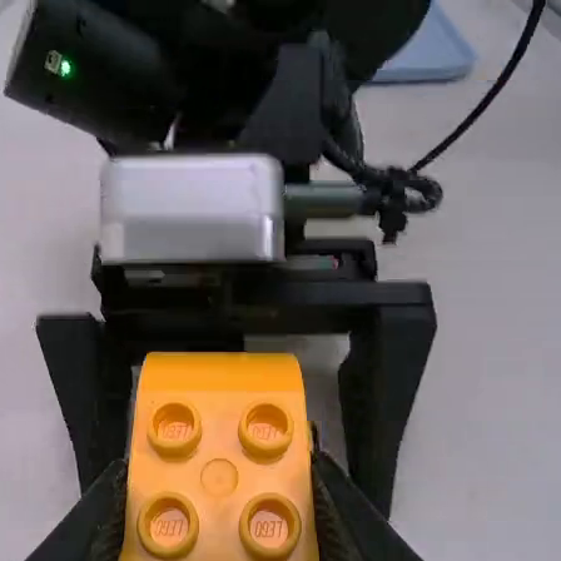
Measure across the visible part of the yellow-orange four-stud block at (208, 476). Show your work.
True size ≈ 3.2 cm
Endpoints: (128, 476), (312, 476)
Size in the image = 312 − 128 = 184 px
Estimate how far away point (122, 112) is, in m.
0.190
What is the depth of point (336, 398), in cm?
21.5
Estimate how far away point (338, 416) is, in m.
0.209
